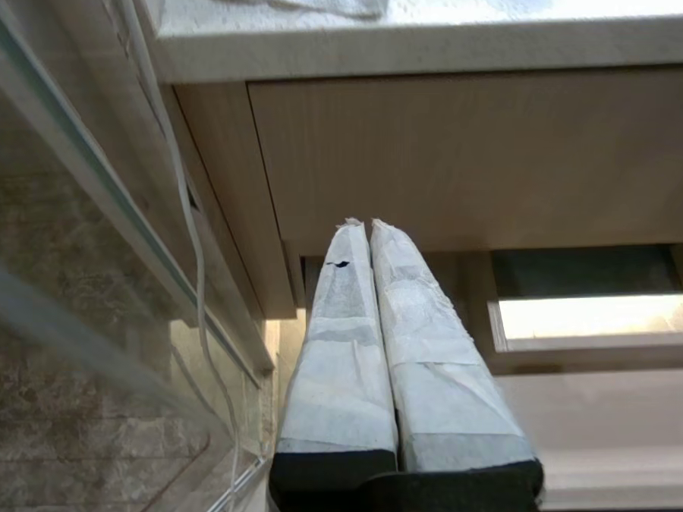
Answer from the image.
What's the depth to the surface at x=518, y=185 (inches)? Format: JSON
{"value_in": 20.0}

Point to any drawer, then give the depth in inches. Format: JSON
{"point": [636, 431], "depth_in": 28.1}

